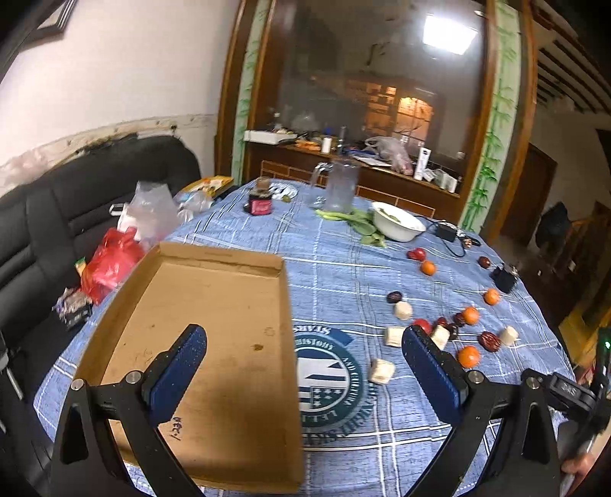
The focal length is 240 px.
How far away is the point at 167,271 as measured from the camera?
32.1 cm

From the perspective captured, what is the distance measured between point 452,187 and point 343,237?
0.795m

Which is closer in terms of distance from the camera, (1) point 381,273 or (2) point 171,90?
(1) point 381,273

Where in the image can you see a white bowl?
(397, 221)

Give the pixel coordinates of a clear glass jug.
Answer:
(339, 187)

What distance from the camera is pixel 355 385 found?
229 mm

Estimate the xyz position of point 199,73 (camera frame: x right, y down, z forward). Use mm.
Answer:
(-720, -1262, 1128)

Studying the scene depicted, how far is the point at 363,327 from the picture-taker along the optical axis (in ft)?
1.007

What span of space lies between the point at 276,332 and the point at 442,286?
34.4 centimetres

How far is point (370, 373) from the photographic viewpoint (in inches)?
9.47

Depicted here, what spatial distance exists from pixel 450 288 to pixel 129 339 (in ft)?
1.807

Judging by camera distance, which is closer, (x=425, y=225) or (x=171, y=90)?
(x=425, y=225)

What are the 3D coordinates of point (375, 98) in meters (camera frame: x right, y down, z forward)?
(0.378, -0.848, 1.008)

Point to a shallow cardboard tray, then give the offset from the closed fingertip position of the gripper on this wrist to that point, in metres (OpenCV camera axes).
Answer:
(214, 306), offset (-0.119, 0.029, 0.160)

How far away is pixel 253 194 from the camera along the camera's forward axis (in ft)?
1.717

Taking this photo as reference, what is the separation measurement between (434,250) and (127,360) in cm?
65.5

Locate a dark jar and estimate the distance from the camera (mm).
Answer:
(261, 201), 527 mm

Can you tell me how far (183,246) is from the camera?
33.1cm

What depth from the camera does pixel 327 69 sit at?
101.3cm

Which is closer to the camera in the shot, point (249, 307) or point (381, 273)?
point (249, 307)

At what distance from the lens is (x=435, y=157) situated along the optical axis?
1040mm
